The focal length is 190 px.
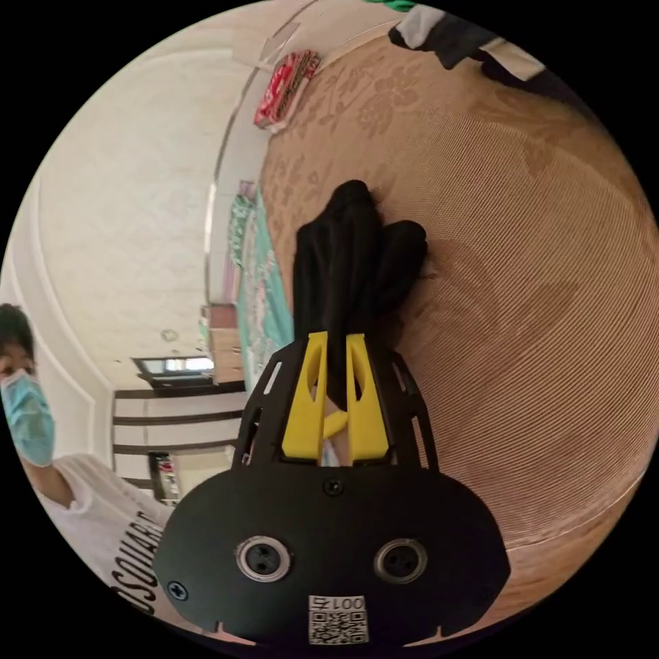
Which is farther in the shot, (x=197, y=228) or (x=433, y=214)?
(x=197, y=228)

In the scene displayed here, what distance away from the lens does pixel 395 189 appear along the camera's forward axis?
0.552ft

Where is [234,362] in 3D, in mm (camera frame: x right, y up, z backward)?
(-1204, -305, -2202)

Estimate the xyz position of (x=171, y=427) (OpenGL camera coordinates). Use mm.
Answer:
(-2791, -1558, -2450)

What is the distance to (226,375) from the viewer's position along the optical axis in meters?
2.333

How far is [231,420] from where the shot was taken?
3.011 m

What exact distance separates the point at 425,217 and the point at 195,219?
182.1 cm

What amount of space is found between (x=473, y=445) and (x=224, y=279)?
2.122 meters

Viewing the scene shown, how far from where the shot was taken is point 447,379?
138mm

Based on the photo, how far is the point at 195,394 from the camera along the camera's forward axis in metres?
2.892

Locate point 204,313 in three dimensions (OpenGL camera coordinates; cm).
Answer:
(-143.3, 26.9, -190.3)

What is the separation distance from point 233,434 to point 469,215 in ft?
12.271

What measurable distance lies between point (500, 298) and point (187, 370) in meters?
3.595

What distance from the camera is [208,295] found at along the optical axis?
5.918 ft

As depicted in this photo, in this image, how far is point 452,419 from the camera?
13.1 cm

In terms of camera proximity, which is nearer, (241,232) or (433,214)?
(433,214)

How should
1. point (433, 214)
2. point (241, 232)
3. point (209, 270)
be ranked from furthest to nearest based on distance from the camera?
point (209, 270) > point (241, 232) > point (433, 214)

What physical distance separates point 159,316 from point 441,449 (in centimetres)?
259.5

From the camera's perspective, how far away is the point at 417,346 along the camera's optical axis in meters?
0.165

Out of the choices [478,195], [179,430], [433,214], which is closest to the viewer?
[478,195]

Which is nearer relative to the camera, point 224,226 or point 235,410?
point 224,226

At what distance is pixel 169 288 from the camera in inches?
60.06

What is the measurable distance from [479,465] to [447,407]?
0.187 feet
